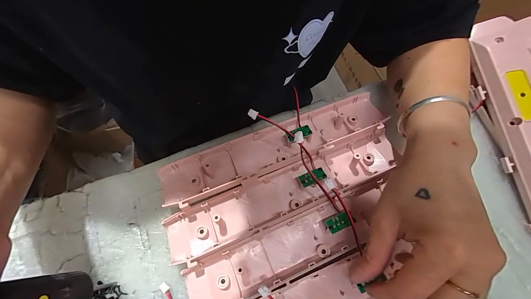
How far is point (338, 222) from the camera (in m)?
0.24
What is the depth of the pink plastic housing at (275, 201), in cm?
25.6
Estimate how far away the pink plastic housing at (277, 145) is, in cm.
27.4
